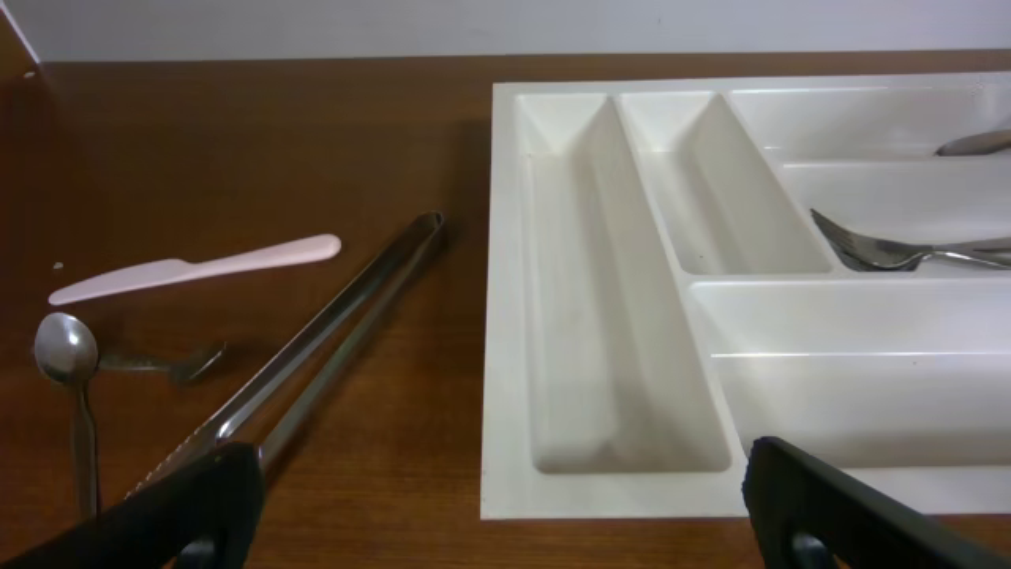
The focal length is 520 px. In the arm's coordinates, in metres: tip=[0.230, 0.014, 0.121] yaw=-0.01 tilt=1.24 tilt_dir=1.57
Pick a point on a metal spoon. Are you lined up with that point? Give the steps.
Metal spoon: pixel (65, 339)
Going straight down, the gripper lands: below the picture
Gap right in the picture ≈ -0.235 m
Gap up in the picture ≈ 0.124 m
Picture right, in the arm's axes = (cos(yaw), sin(yaw)) = (cos(-0.01), sin(-0.01)) = (1.000, -0.010)
Picture up, in the arm's axes = (-sin(yaw), cos(yaw)) = (0.010, 1.000)
Move = gap right · picture right + gap up · picture up = -0.235 · (1.000, -0.010) + 0.124 · (0.010, 1.000) = (-0.234, 0.126) m
Goal = tip + move = (0.230, 0.014) + (-0.234, 0.126) = (-0.004, 0.140) m
Length of the move = √((-0.234)² + 0.126²) = 0.266 m
Lined up (within 0.02 m)? 0.266 ≥ 0.02, so no
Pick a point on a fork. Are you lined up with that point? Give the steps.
Fork: pixel (886, 253)
Going straight down, the gripper lands: below the picture
Gap right in the picture ≈ 0.239 m
Gap up in the picture ≈ 0.203 m
Picture right, in the arm's axes = (cos(yaw), sin(yaw)) = (cos(-0.01), sin(-0.01)) = (1.000, -0.010)
Picture up, in the arm's axes = (-sin(yaw), cos(yaw)) = (0.010, 1.000)
Move = gap right · picture right + gap up · picture up = 0.239 · (1.000, -0.010) + 0.203 · (0.010, 1.000) = (0.241, 0.201) m
Goal = tip + move = (0.230, 0.014) + (0.241, 0.201) = (0.471, 0.215) m
Length of the move = √(0.241² + 0.201²) = 0.314 m
Lined up (within 0.02 m)? 0.314 ≥ 0.02, so no
